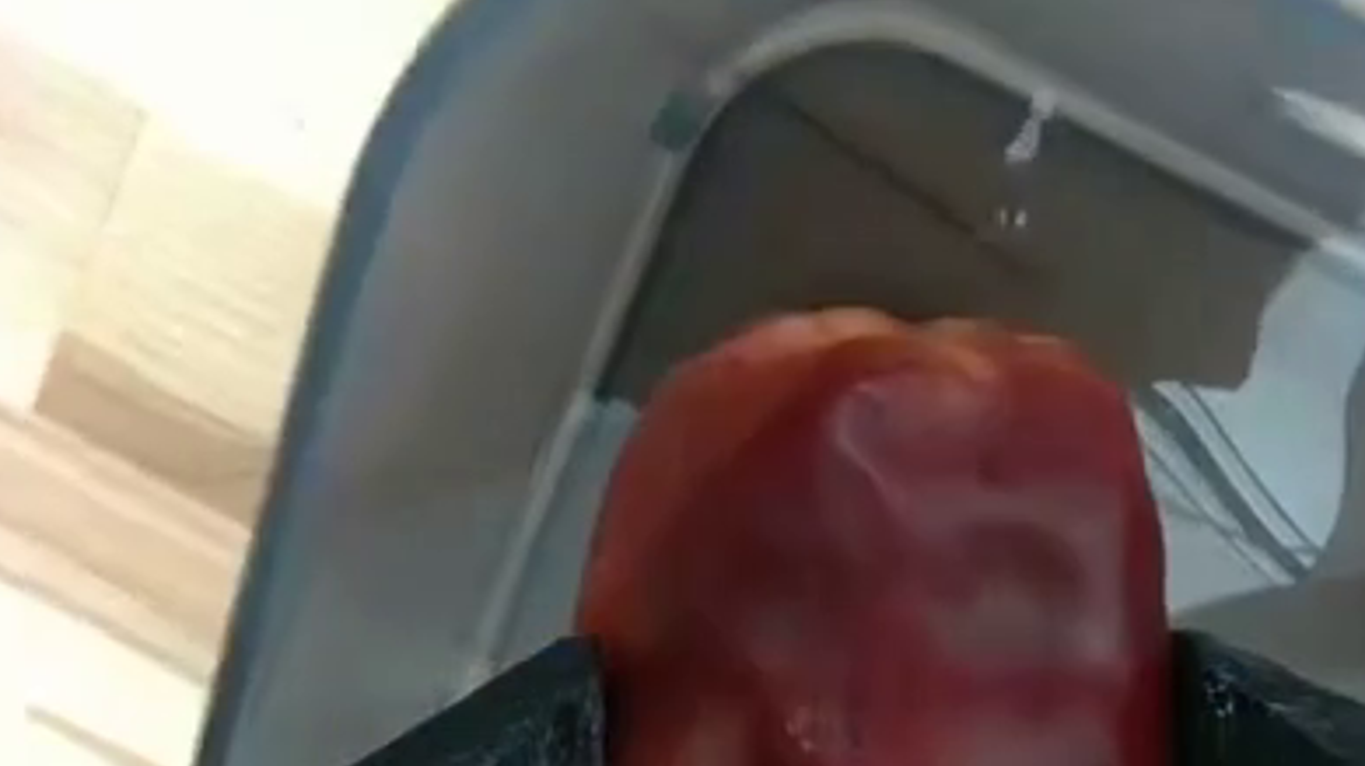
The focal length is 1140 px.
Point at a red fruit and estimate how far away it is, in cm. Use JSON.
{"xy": [880, 718], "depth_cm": 9.4}
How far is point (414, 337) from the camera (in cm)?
13.1
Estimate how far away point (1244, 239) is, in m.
0.12
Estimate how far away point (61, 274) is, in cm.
12.8
